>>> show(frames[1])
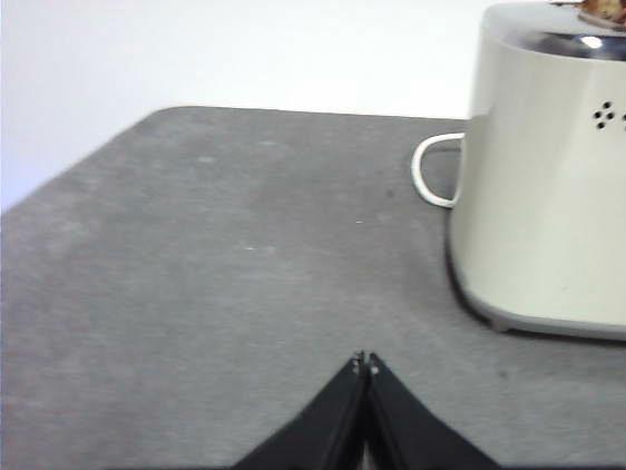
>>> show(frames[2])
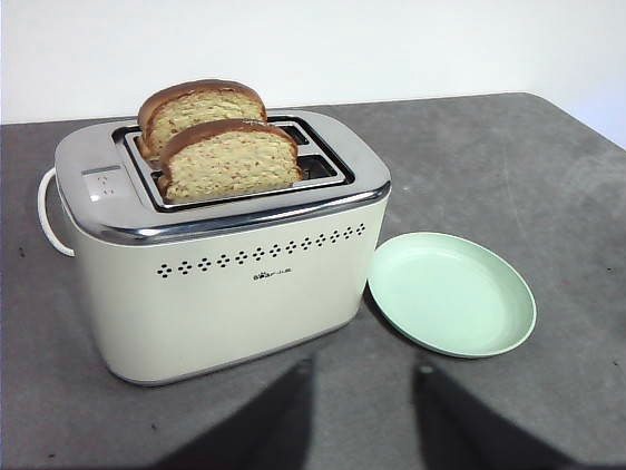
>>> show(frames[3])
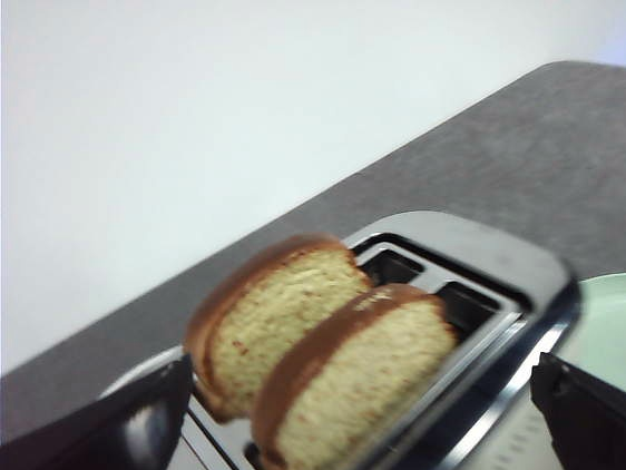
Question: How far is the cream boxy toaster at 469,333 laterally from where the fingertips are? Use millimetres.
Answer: 53 right

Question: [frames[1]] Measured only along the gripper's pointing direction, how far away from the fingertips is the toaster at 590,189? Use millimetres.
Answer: 159

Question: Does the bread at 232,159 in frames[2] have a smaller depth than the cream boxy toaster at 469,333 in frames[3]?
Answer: no

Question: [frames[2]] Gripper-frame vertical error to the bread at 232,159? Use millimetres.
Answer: 17 up

